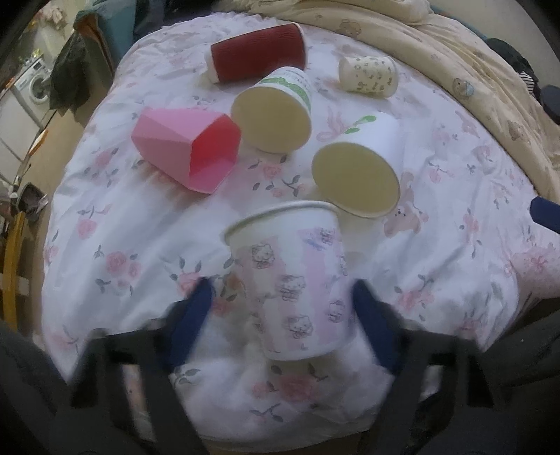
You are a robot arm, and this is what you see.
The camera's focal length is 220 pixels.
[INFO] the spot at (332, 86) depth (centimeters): 25.2
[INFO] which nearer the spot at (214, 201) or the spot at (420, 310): spot at (420, 310)
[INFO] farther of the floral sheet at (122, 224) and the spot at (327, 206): floral sheet at (122, 224)
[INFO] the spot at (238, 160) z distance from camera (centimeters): 19.4
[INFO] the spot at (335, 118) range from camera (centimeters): 22.3
